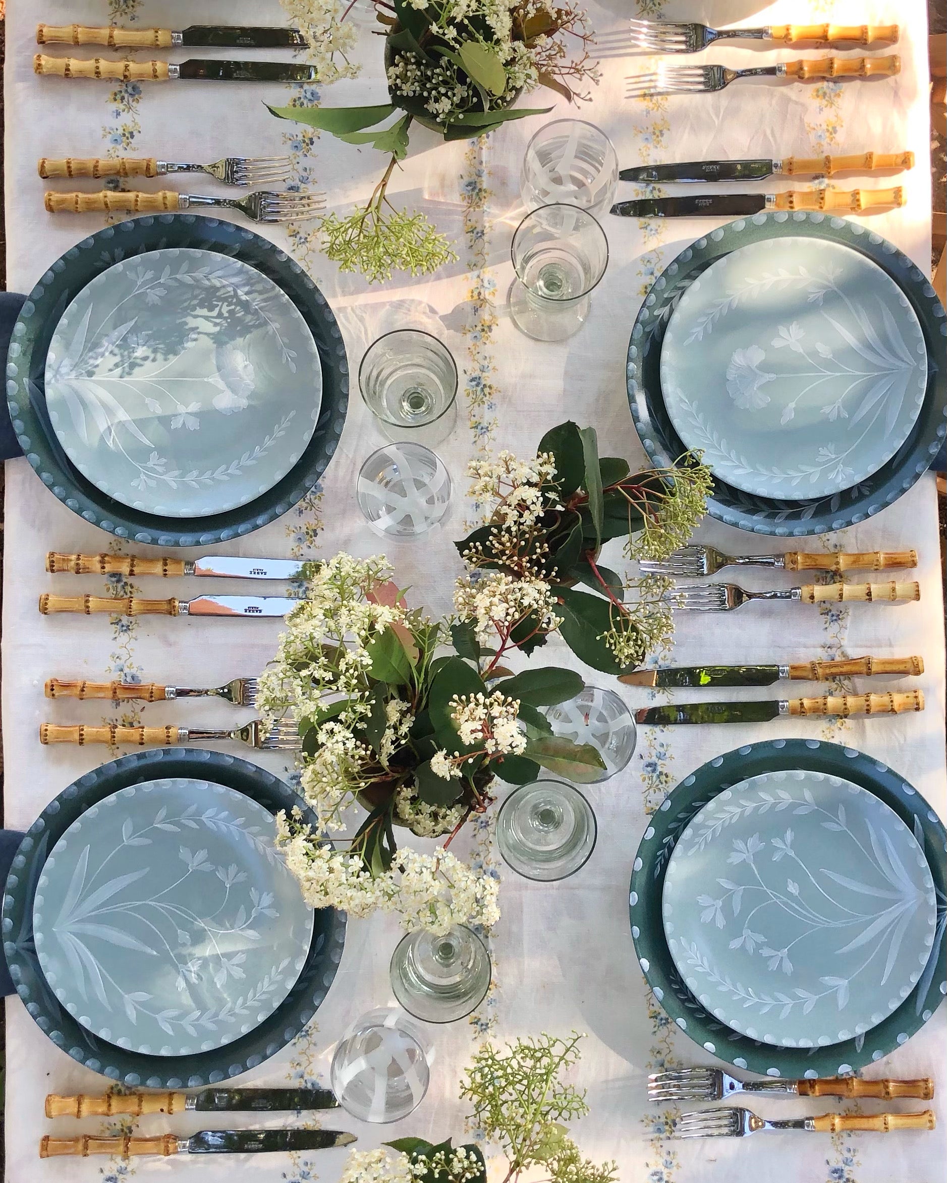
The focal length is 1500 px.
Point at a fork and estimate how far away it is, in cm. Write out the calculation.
Pixel: (768, 32)
Edge pixels: (596, 39), (898, 32)
Size in pixels = √((898 - 596)² + (39 - 32)²) = 302 px
Actual size ≈ 24.8 cm
Distance from the camera = focal length · actual size / size in pixels = 1500 · 24.8 / 302 = 123.2 cm
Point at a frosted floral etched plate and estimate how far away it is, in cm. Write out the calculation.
Pixel: (171, 917)
Edge pixels: (171, 780), (171, 1054)
Size in pixels = 1054 - 780 = 274 px
Actual size ≈ 21.5 cm
Distance from the camera = focal length · actual size / size in pixels = 1500 · 21.5 / 274 = 117.7 cm
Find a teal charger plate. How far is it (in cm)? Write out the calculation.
Pixel: (39, 344)
Edge pixels: (15, 323), (340, 436)
Size in pixels = √((340 - 15)² + (436 - 323)²) = 344 px
Actual size ≈ 27.2 cm
Distance from the camera = focal length · actual size / size in pixels = 1500 · 27.2 / 344 = 118.6 cm
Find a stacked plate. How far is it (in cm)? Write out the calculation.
Pixel: (178, 380)
Edge pixels: (14, 335), (341, 427)
Size in pixels = √((341 - 14)² + (427 - 335)²) = 340 px
Actual size ≈ 27.0 cm
Distance from the camera = focal length · actual size / size in pixels = 1500 · 27.0 / 340 = 119.1 cm
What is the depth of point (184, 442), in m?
1.20
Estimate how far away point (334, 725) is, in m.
0.93
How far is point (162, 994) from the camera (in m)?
1.17
